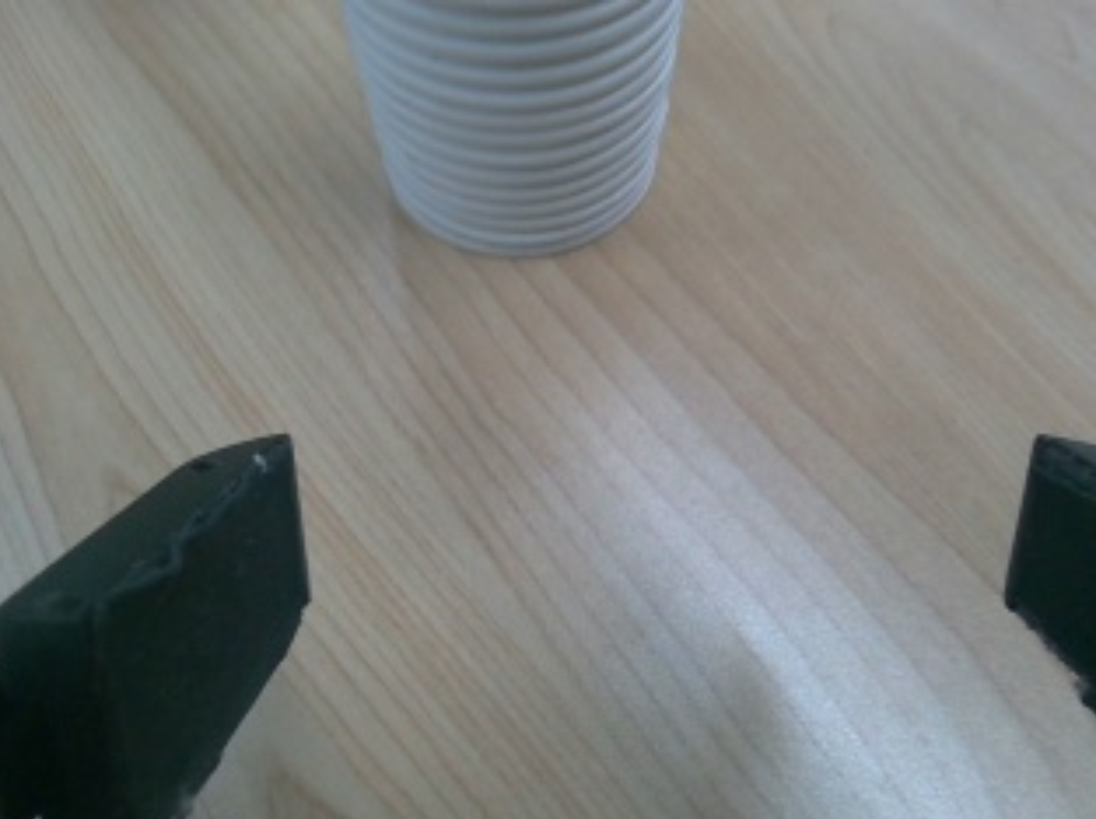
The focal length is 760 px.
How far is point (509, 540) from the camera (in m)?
0.16
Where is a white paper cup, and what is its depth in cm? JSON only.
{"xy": [519, 85], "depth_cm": 14.3}
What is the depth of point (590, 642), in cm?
15.0
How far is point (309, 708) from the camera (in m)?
0.14
